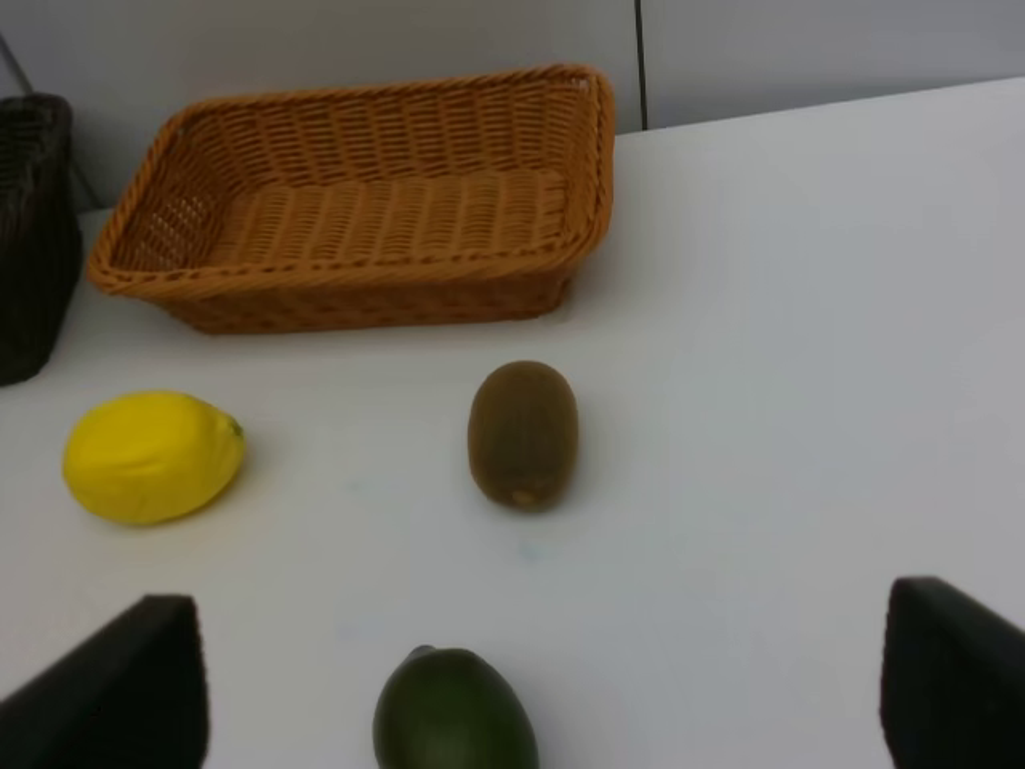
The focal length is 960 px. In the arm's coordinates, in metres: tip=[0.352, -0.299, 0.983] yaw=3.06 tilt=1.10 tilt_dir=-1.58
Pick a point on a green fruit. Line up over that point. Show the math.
Green fruit: pixel (457, 718)
Where the gripper would land: below the picture
Error right in the picture ≈ -0.055 m
Error up in the picture ≈ 0.079 m
Picture right, in the arm's axes = (cos(yaw), sin(yaw)) = (cos(3.06), sin(3.06)) = (-0.997, 0.082)
Picture up, in the arm's axes = (-sin(yaw), cos(yaw)) = (-0.082, -0.997)
Move = error right × picture right + error up × picture up = -0.055 × (-0.997, 0.082) + 0.079 × (-0.082, -0.997) = (0.048, -0.083) m
Target = tip + move = (0.352, -0.299) + (0.048, -0.083) = (0.400, -0.382) m
Distance to move = √(0.048² + (-0.083)²) = 0.096 m
Lined up to begin with (within 0.02 m)? 0.096 ≥ 0.02, so no
